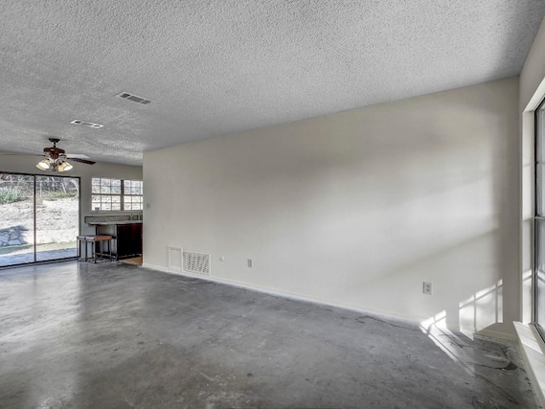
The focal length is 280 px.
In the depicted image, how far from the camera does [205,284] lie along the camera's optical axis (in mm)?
4933

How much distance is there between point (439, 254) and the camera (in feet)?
10.1

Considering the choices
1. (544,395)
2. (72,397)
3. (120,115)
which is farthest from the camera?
(120,115)

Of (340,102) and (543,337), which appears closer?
(543,337)

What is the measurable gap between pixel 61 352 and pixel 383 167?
388 cm

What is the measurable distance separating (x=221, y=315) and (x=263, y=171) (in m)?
2.21

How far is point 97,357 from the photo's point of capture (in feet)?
8.44

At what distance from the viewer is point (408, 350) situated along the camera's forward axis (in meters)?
2.60

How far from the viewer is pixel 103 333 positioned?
305cm

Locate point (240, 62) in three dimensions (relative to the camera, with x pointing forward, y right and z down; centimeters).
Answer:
(247, -27, -124)

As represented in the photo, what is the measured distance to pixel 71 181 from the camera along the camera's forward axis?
7423mm

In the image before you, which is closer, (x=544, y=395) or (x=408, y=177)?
(x=544, y=395)

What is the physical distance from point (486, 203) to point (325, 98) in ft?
6.75

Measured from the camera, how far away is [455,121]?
9.79 feet

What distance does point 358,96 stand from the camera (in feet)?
10.6

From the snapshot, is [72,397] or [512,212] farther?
[512,212]

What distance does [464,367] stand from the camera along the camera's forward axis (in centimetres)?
231

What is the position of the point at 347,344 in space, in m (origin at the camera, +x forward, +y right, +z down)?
(2.75, 0.74, 1.37)

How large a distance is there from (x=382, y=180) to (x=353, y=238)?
0.83 m

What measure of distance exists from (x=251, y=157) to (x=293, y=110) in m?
1.24

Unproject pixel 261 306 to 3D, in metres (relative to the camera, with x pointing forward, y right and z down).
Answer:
(3.85, -0.15, 1.39)

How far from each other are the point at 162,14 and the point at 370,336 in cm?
328

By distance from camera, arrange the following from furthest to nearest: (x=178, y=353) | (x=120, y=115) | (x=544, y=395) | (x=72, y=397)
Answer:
(x=120, y=115), (x=178, y=353), (x=72, y=397), (x=544, y=395)
